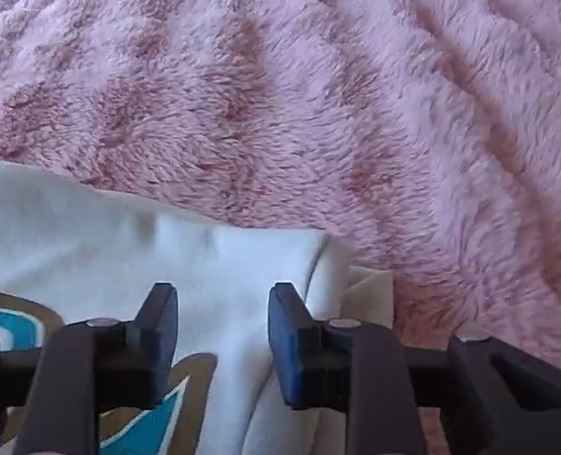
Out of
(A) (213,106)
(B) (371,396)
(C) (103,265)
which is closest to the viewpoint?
(B) (371,396)

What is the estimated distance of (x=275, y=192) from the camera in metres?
0.264

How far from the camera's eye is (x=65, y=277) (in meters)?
0.229

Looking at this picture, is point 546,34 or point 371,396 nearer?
point 371,396

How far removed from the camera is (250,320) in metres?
0.179

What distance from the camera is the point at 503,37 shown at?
328 mm

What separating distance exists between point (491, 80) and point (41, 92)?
286 millimetres

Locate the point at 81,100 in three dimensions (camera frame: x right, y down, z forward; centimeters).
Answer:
(-12.5, -7.9, 34.5)

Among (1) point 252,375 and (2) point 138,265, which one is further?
(2) point 138,265

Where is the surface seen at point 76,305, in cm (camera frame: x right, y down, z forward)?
(-7.9, 3.2, 21.8)

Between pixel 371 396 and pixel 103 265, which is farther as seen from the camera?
pixel 103 265

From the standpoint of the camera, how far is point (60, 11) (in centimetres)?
45.7

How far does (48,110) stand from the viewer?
34.2cm

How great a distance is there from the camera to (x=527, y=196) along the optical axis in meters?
0.231

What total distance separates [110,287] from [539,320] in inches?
6.34

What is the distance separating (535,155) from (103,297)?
0.652 ft

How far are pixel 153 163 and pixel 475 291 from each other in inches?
6.73

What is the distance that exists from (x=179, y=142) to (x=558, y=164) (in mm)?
190

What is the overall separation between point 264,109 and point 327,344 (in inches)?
9.25

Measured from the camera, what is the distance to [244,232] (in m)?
0.231

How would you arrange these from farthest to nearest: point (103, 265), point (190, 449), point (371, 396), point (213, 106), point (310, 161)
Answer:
point (213, 106) > point (310, 161) > point (103, 265) > point (190, 449) > point (371, 396)

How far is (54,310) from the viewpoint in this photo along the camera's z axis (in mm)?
215

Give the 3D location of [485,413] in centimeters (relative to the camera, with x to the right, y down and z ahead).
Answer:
(2.8, 2.5, 7.2)
